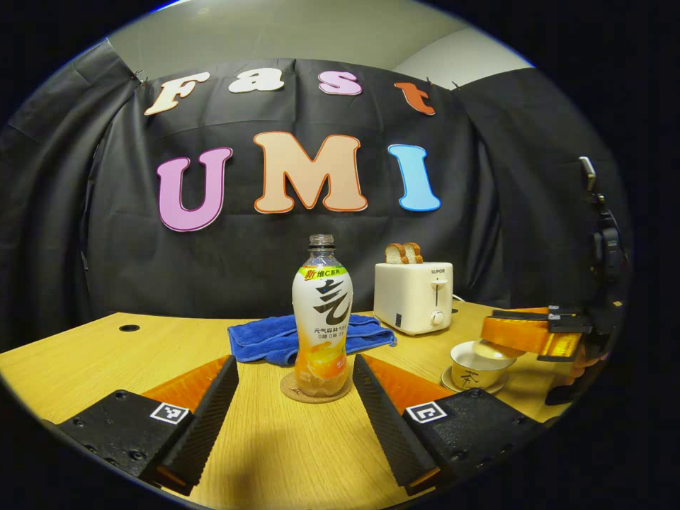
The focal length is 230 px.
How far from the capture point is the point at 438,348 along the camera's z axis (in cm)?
35.0

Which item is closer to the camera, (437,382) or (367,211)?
(437,382)

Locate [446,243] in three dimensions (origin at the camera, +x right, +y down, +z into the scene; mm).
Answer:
(393, -48, 765)

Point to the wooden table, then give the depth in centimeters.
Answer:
(127, 354), 22.0 centimeters

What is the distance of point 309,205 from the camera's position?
2.074 ft

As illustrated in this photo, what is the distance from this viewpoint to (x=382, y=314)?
0.518 metres

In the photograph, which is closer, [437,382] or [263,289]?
[437,382]

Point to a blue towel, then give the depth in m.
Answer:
(276, 338), 0.345 m

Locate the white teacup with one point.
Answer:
[470, 363]

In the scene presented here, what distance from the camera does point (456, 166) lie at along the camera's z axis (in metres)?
0.778

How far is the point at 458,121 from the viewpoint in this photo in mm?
792

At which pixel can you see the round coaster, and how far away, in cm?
[297,391], 22.2 cm

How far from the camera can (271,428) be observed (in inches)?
5.90

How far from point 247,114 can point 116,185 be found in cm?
53.2

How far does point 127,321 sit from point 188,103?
926 millimetres

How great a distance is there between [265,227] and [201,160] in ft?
1.121

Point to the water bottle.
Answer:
(321, 319)

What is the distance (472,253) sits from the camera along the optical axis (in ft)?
2.513

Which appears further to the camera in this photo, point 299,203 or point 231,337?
point 299,203

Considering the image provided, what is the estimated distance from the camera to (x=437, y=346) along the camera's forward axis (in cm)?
35.7

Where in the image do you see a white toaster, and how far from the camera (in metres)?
(414, 297), 0.414 metres

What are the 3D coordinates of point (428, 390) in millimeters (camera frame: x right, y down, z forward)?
(50, 77, 90)

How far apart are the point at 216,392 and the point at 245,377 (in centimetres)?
21.3
